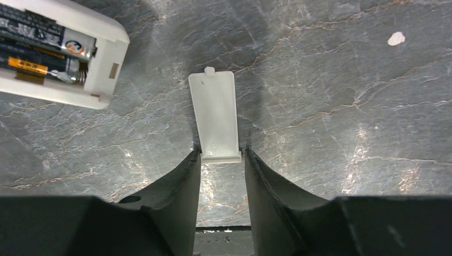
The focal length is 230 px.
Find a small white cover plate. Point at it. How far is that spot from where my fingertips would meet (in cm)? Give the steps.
Where the fingertips would meet: at (222, 155), depth ≈ 14.9 cm
Small white cover plate: at (212, 85), depth ≈ 12.2 cm
Ahead = object depth − fingertip depth = 12.2 − 14.9 = -2.7 cm
Right of the fingertips ≈ -0.5 cm
Down from the fingertips ≈ -4.0 cm
Distance = √(ahead² + right² + down²) = √((-2.7)² + (-0.5)² + (-4.0)²) = 4.9 cm
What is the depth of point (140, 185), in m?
0.174
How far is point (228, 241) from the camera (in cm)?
21.4
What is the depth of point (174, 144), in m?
0.149
